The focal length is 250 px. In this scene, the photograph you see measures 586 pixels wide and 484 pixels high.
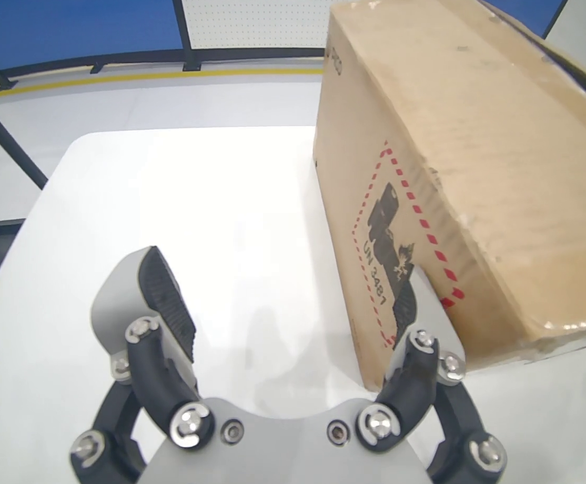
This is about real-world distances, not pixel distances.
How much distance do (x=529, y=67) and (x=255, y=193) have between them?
266 mm

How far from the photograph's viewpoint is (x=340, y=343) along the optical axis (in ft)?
0.72

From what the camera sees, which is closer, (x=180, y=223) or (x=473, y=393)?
(x=473, y=393)

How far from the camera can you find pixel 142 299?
7.8cm

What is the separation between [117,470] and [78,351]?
202 millimetres

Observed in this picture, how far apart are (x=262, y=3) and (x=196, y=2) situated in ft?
1.43

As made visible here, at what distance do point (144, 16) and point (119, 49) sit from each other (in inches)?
12.59

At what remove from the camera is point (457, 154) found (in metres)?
0.12

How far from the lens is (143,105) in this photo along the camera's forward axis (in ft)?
5.21

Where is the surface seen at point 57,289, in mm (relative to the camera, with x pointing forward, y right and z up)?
(233, -237, -47)

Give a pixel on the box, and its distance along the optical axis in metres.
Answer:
(470,160), 0.114 metres

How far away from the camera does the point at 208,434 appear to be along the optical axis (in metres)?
0.06

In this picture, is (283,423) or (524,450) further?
(524,450)

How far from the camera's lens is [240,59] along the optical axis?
1980mm

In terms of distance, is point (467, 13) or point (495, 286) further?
point (467, 13)

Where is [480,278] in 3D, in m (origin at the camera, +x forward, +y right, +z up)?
(0.088, 0.067, -0.013)

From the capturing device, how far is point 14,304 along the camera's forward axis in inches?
8.71

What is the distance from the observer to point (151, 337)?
7.1 centimetres
